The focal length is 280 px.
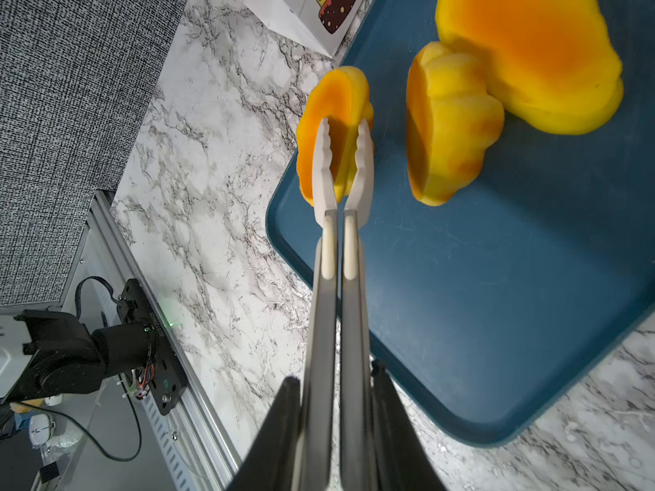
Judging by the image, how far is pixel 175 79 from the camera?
426mm

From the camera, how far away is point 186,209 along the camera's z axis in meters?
0.40

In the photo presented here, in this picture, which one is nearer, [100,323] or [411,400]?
[411,400]

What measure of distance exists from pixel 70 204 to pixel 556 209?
755mm

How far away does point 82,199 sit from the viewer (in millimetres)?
554

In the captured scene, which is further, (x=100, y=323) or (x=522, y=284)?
(x=100, y=323)

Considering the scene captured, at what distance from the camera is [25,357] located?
0.958ft

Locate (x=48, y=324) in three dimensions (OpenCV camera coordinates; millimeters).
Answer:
(-329, 87, 332)

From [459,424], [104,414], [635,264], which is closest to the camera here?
[635,264]

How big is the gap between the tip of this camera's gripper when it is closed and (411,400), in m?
0.16

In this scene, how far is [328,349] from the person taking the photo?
9.1 centimetres

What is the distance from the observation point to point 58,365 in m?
0.32

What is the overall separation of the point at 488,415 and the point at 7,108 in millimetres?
706

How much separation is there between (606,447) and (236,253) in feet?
1.15

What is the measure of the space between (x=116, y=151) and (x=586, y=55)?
687mm

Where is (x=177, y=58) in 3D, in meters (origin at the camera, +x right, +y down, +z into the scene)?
(-0.234, -0.272, 0.425)

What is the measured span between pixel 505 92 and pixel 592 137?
63mm

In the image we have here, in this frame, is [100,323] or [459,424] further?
[100,323]

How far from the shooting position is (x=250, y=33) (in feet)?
1.12

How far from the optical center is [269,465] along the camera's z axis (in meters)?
0.06

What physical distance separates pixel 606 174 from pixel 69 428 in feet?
2.97

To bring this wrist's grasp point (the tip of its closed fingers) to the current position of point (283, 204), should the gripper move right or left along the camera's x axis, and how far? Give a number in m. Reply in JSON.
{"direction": "left", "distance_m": 0.050}

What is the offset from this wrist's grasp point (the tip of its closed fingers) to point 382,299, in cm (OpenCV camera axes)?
(4.6, -0.5, 14.2)

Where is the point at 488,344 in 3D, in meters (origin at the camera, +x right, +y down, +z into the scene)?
(0.116, 0.066, 0.197)

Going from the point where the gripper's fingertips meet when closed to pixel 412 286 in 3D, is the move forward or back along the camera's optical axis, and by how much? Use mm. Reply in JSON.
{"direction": "forward", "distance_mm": 129}

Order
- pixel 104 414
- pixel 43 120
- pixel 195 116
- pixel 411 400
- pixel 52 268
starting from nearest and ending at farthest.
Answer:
pixel 411 400, pixel 195 116, pixel 43 120, pixel 104 414, pixel 52 268

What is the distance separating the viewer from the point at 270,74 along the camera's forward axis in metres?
0.32
